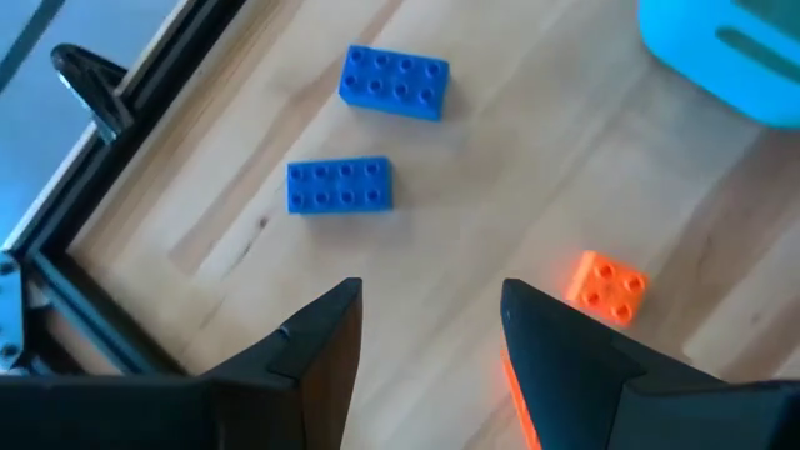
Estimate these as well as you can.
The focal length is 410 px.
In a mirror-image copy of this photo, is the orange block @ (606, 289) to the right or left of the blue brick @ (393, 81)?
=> left
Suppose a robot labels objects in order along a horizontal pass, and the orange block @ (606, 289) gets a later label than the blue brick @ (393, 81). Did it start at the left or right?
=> left
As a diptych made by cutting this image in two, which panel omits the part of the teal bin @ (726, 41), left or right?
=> left
